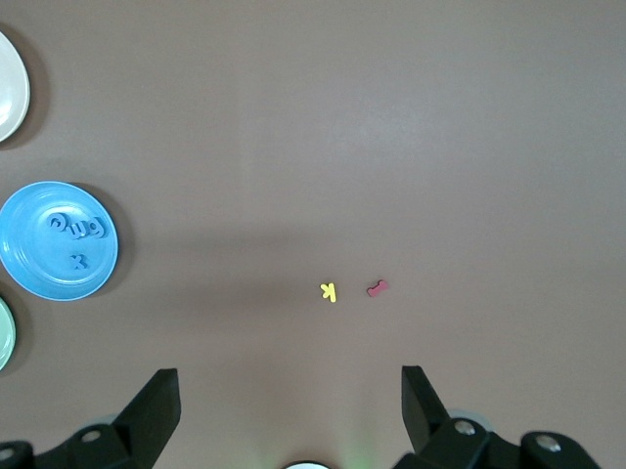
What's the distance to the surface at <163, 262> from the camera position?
64.1 cm
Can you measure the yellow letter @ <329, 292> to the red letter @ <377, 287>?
8.1 cm
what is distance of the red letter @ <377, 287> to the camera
64.0 cm
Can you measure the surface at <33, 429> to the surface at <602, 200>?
107.8 cm
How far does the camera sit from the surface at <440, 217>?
62.2 cm
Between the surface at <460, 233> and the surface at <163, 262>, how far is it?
50.0 cm
